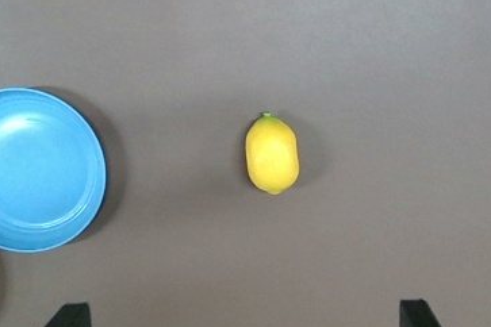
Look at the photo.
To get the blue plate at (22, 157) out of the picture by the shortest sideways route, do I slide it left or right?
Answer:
Left.
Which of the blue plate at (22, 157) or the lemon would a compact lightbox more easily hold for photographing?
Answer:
The lemon.
